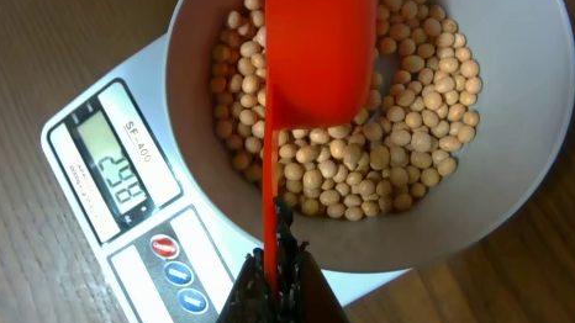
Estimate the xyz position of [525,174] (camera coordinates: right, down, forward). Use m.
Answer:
(0.067, 0.004, 0.116)

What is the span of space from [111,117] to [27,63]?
77 mm

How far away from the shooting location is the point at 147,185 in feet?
0.627

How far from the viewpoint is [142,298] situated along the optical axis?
7.62 inches

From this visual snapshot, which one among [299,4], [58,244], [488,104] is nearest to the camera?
[299,4]

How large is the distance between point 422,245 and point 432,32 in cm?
8.0

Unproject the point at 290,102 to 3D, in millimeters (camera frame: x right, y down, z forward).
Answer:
(1, -16, 112)

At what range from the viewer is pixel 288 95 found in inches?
4.36

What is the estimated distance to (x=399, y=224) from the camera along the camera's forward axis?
141mm

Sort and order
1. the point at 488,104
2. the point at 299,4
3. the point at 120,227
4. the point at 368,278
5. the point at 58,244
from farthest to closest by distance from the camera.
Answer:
the point at 58,244, the point at 120,227, the point at 368,278, the point at 488,104, the point at 299,4

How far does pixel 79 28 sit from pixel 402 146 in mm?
188

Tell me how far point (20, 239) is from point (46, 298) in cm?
3.6

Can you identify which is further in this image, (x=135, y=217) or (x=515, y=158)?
(x=135, y=217)

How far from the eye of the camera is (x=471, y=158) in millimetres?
144

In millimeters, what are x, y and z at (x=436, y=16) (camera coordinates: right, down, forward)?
(56, -55, 151)

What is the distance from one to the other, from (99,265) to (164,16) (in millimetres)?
140

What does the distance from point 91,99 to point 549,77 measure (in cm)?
19.1

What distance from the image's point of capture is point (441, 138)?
5.99 inches

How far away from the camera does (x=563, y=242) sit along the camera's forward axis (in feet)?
0.618

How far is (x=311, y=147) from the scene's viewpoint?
5.86 inches

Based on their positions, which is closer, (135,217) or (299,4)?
(299,4)

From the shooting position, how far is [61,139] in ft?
0.659

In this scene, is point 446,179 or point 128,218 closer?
point 446,179
